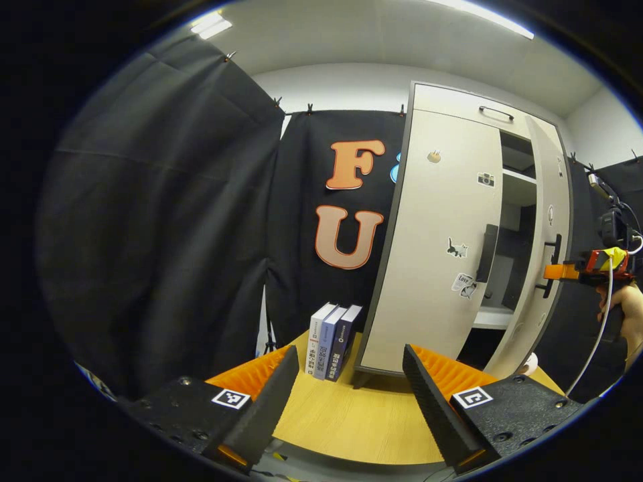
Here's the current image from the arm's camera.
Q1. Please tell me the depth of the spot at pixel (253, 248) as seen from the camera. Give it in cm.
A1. Approx. 102.8 centimeters

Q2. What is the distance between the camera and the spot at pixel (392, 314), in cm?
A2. Approx. 46.8 centimeters

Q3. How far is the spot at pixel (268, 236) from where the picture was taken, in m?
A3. Approx. 1.111 meters

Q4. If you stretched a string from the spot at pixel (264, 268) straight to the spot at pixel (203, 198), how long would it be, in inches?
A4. Approx. 21.3 inches

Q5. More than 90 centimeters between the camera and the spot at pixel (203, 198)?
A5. Nope

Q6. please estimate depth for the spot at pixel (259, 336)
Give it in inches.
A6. Approx. 46.6 inches

